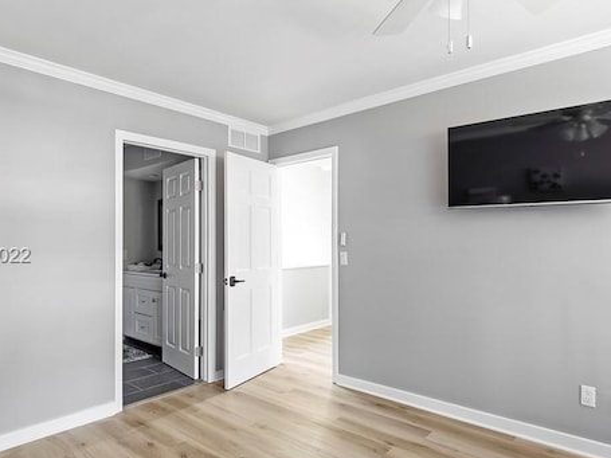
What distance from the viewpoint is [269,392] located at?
3470 millimetres

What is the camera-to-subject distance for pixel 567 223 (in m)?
2.57

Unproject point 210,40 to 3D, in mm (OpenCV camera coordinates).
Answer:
(-589, -1154, 2596)

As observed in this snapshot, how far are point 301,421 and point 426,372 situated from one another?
1.05m

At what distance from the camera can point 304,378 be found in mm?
3861

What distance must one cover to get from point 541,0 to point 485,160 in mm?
1224

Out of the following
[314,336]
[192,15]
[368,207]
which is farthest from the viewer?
[314,336]

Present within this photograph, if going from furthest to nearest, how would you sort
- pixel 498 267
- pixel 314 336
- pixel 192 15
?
pixel 314 336, pixel 498 267, pixel 192 15

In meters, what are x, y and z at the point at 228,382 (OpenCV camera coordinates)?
(-0.68, 1.37, 3.52)

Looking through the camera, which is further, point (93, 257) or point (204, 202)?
point (204, 202)

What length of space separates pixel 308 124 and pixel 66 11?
2.22 meters

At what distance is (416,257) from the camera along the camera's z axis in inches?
127

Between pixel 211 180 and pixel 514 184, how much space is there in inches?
102

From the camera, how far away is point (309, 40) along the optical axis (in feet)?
8.52

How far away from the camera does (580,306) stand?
250cm

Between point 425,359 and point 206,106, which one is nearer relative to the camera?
point 425,359

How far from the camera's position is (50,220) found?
2.84m

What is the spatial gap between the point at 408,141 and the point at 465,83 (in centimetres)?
57

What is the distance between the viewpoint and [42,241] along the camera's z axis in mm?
2784

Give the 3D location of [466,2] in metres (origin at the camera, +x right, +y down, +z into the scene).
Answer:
(0.83, -1.16, 2.16)

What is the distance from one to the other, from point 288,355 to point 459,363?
7.38ft

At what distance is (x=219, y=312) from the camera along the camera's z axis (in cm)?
394

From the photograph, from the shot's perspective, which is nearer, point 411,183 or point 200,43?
point 200,43
